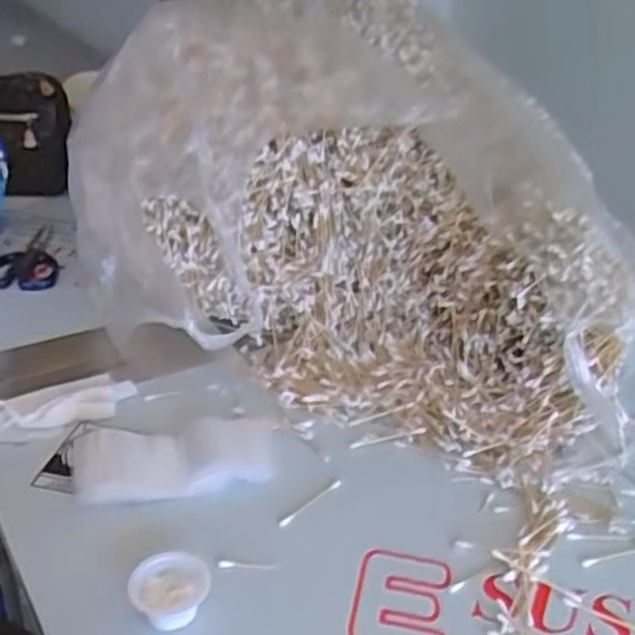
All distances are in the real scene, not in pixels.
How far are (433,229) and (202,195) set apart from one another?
0.251 m

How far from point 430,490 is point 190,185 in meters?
0.378

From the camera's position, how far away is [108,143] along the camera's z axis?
84.2 cm

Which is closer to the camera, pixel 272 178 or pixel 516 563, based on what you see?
pixel 516 563

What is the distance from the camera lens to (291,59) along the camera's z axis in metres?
0.782

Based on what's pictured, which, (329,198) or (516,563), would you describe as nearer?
(516,563)

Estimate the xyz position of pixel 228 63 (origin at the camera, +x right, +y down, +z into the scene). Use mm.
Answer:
(-91, -260, 786)

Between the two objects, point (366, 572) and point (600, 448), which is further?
point (600, 448)

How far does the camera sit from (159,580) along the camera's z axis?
20.94 inches

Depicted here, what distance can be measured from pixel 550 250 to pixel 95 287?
17.79 inches

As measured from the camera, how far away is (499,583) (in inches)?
22.30

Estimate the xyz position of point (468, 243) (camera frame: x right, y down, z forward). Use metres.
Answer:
(0.164, -0.080, 0.822)

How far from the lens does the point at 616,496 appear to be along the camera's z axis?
0.649m

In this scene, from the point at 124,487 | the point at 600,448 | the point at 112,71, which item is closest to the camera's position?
the point at 124,487

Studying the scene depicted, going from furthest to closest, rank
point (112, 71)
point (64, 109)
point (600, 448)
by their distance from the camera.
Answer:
point (64, 109), point (112, 71), point (600, 448)

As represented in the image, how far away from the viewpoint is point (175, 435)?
0.678 m

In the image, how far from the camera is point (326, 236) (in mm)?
807

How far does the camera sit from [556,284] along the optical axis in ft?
2.237

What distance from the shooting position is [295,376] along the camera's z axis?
2.497ft

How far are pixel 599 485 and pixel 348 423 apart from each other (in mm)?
230

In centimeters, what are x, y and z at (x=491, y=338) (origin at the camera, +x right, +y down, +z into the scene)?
(17.7, 2.1, 76.9)

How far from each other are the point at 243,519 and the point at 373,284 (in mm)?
321

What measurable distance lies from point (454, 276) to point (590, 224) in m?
0.173
